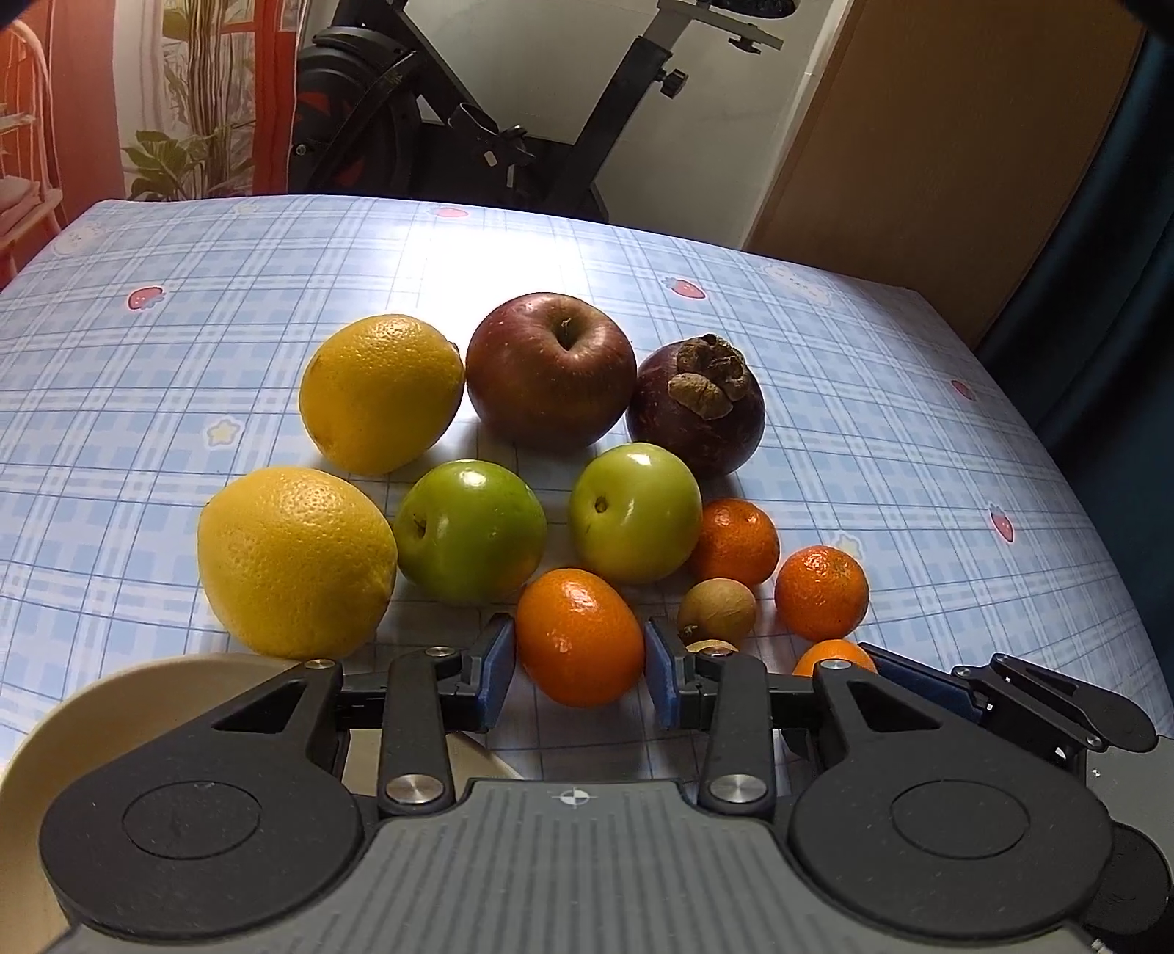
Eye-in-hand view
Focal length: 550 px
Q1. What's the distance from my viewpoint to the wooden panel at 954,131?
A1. 36.9 centimetres.

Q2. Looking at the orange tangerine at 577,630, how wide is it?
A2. 3.3 centimetres.

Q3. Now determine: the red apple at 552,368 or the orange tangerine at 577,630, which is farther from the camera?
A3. The red apple.

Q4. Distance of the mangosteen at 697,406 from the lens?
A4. 19.5 centimetres.

